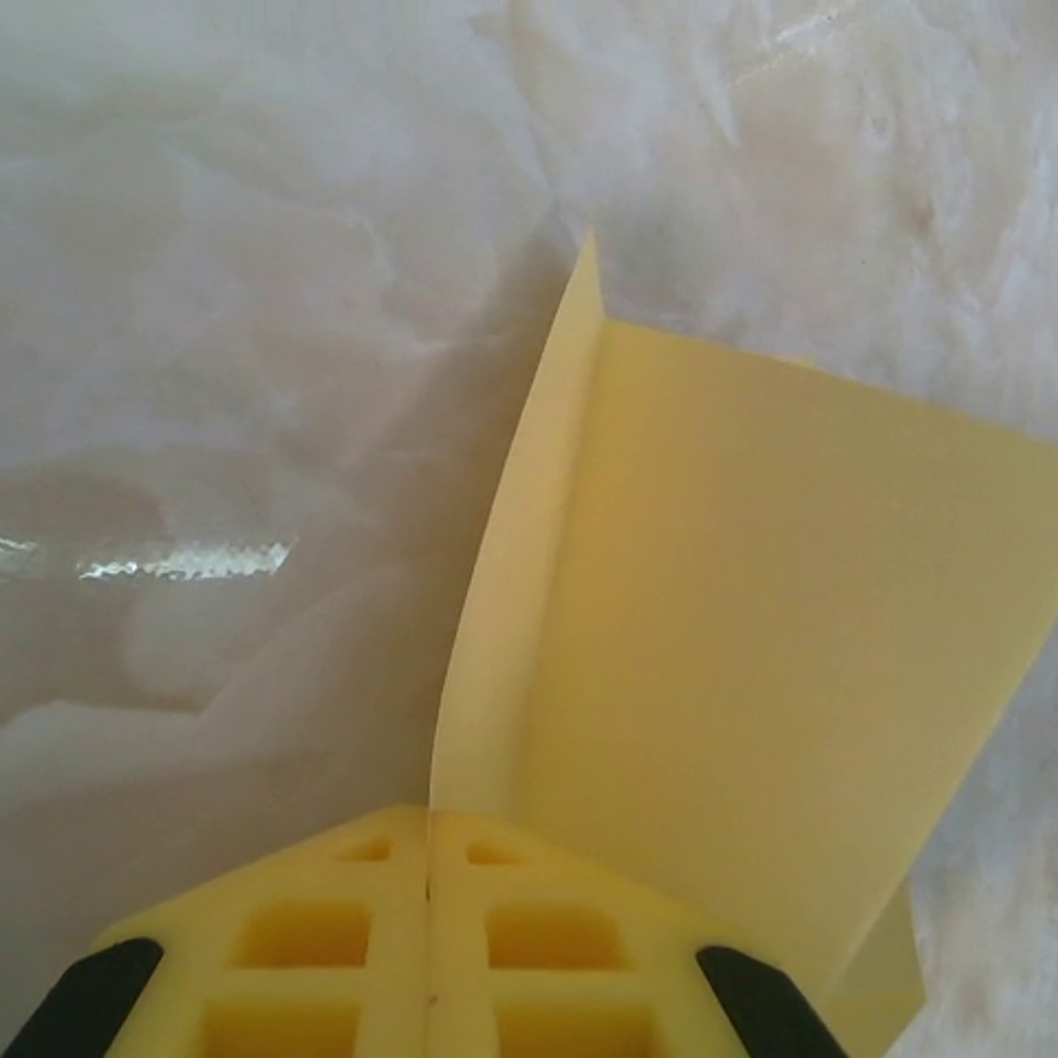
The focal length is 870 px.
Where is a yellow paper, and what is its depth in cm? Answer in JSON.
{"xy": [770, 594], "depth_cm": 10.6}
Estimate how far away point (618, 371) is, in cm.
12.3
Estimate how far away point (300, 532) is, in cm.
10.4
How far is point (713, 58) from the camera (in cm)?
15.2
